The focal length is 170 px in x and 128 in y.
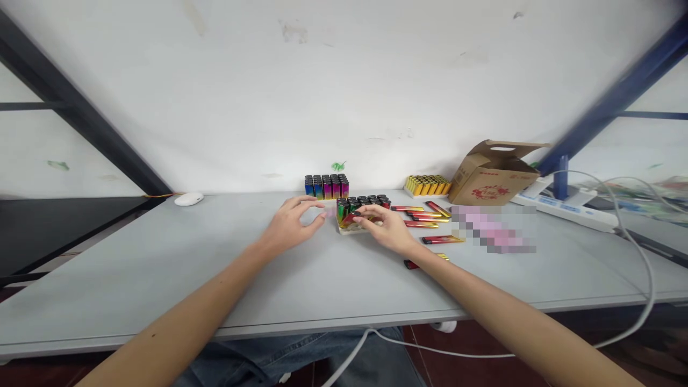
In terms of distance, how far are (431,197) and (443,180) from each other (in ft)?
0.244

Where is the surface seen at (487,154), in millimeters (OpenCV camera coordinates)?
(345, -130, 422)

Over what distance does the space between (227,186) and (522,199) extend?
2.819 ft

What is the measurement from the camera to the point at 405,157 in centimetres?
48.8

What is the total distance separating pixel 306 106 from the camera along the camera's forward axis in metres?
0.417

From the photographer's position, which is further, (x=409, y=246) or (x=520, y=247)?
(x=520, y=247)

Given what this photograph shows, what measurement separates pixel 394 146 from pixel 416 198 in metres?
0.207

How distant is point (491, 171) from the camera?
392 millimetres

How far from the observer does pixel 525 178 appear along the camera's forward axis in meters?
0.381

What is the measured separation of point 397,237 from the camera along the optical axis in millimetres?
279

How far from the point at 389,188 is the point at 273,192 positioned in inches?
14.39

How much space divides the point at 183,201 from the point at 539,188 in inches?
37.83

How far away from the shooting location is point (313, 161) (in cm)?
47.8

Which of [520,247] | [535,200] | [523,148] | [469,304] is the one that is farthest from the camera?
[535,200]

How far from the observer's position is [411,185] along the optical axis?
511 millimetres

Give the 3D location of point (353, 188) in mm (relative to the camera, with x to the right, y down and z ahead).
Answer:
(19, -23, 562)

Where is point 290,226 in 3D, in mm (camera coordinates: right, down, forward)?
(-89, 67, 264)

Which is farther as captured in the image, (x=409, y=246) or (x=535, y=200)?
(x=535, y=200)

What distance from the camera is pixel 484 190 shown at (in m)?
0.433

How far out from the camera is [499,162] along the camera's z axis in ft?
1.495

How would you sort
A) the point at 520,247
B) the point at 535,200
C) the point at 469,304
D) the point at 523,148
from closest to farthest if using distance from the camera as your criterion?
the point at 469,304 < the point at 520,247 < the point at 523,148 < the point at 535,200

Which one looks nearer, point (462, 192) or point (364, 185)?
point (462, 192)

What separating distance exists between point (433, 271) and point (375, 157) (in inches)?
14.44
